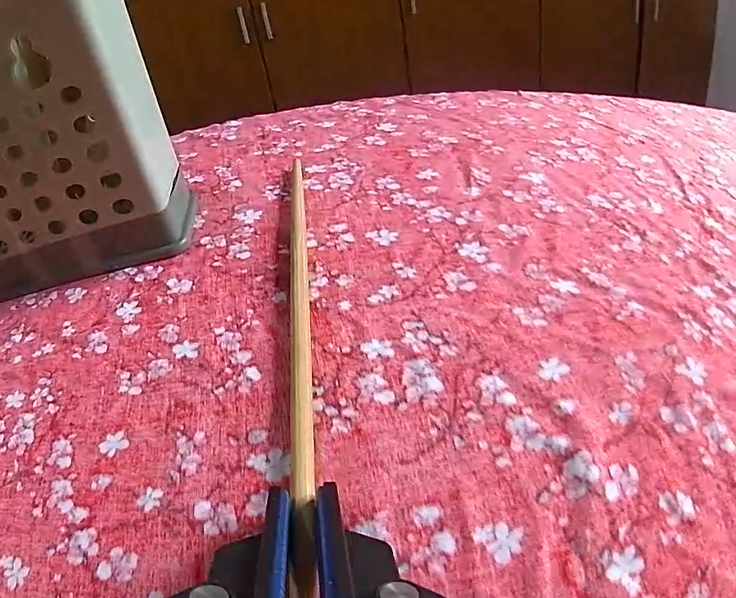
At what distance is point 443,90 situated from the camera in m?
1.35

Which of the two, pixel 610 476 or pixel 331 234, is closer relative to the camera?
pixel 610 476

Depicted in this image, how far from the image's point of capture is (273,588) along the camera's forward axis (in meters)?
0.07

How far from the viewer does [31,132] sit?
0.522ft

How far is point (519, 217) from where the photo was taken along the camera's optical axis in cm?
21.7

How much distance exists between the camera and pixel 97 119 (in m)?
0.17

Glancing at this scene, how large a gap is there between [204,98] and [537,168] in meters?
1.20

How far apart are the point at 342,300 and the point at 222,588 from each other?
0.12 m

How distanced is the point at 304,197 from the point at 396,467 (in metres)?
0.15

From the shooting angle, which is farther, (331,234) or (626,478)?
(331,234)

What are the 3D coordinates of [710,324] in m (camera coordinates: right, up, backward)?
(0.137, -0.004, -0.162)

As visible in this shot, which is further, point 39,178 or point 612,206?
point 612,206

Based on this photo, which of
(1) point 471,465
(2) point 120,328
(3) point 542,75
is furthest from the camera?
(3) point 542,75

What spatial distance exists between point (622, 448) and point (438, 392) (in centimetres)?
6.1

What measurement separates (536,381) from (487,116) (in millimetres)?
212

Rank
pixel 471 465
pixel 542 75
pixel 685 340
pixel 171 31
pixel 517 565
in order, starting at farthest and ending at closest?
pixel 542 75 → pixel 171 31 → pixel 685 340 → pixel 471 465 → pixel 517 565

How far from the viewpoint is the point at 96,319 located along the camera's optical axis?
18.9cm

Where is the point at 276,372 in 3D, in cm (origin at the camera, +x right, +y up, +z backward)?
(-3.0, -2.4, -16.0)

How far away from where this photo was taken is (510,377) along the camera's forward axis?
15.1 centimetres

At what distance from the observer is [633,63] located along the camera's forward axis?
132.6cm

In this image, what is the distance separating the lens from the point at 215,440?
14.1 centimetres

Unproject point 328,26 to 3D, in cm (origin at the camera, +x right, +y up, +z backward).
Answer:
(-8.0, 72.4, -116.1)

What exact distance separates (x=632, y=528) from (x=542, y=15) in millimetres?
1486
